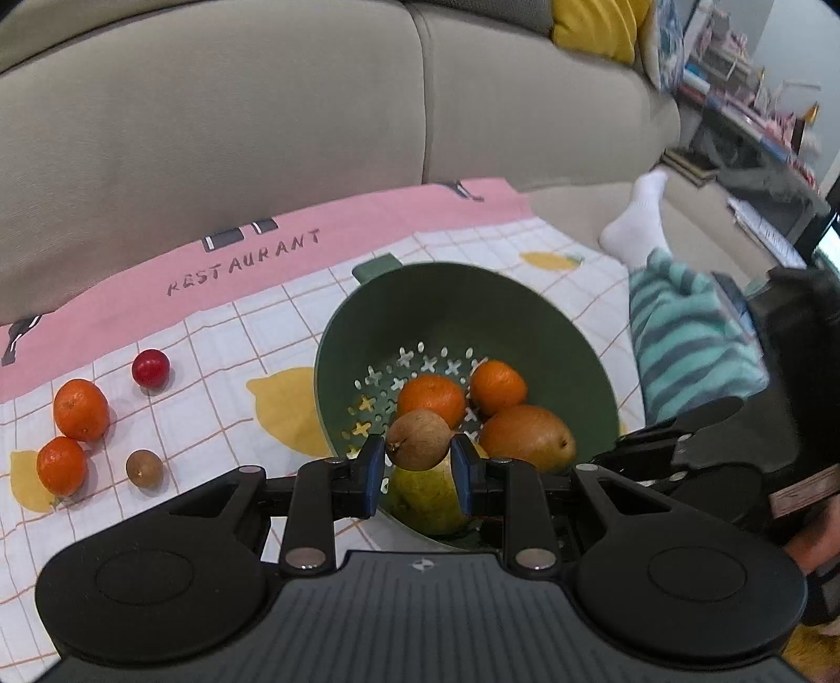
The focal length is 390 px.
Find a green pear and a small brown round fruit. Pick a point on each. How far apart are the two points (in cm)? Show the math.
Green pear: at (428, 497), depth ≈ 19.9 cm
Small brown round fruit: at (418, 438), depth ≈ 14.1 cm
Offset across the image ≈ 4.6 cm
Depth offset = 19.9 - 14.1 = 5.8 cm
Distance = √(offset across the image² + depth offset²) = √(4.6² + 5.8²) = 7.4 cm
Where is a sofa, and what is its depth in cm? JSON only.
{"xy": [262, 121], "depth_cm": 34.5}
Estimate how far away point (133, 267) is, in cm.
32.2
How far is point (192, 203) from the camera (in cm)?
34.3
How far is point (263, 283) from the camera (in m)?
0.337
